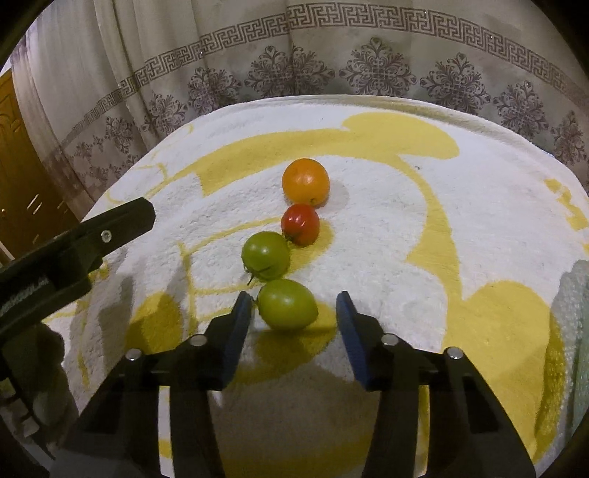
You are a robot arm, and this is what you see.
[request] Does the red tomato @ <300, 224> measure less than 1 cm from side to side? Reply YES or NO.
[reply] NO.
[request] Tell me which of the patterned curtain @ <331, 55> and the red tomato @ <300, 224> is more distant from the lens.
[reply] The patterned curtain.
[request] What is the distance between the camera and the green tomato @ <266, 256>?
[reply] 13.2 cm.
